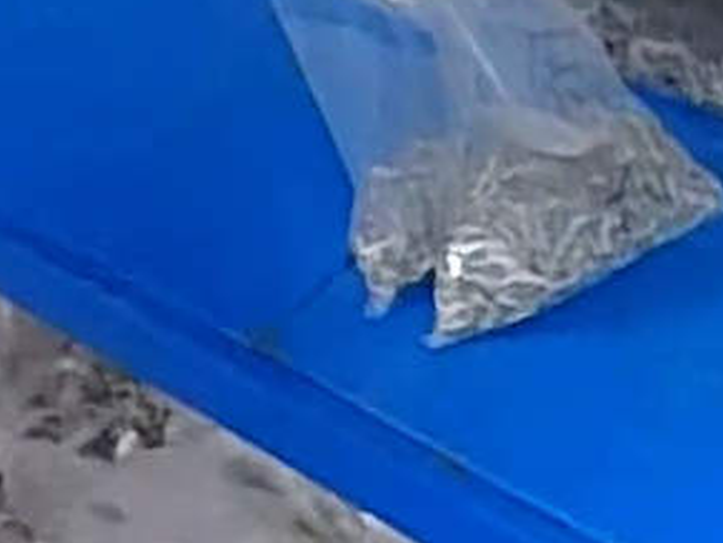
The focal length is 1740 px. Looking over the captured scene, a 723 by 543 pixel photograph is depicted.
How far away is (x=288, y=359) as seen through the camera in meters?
1.013

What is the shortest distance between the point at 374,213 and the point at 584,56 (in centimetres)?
16.4

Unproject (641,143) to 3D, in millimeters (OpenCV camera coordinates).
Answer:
(161, -73, 990)

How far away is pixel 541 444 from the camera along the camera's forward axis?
0.934m

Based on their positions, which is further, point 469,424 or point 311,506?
point 311,506

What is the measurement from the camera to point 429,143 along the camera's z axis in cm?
101.3

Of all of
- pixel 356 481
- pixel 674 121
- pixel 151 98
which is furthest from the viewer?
pixel 151 98

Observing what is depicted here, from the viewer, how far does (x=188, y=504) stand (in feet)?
4.018

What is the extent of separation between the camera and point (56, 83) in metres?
1.199

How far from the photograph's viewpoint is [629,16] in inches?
43.83

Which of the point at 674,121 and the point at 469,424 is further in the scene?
the point at 674,121

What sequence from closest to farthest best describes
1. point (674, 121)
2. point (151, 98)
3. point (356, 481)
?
point (356, 481) → point (674, 121) → point (151, 98)

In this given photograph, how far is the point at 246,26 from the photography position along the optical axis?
118.6 cm

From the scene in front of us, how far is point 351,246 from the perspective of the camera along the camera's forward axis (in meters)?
1.009

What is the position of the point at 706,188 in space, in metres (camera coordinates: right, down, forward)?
(0.202, -0.048, 1.006)

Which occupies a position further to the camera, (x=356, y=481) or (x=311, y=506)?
(x=311, y=506)

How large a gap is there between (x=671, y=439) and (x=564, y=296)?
0.323ft

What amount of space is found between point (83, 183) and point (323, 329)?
213 millimetres

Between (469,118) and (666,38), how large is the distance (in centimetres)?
16.0

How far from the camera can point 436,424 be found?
95.1 cm

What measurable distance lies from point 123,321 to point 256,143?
0.156 m

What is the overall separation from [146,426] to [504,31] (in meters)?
0.535

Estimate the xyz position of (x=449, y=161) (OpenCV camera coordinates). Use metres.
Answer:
(0.051, -0.064, 1.007)
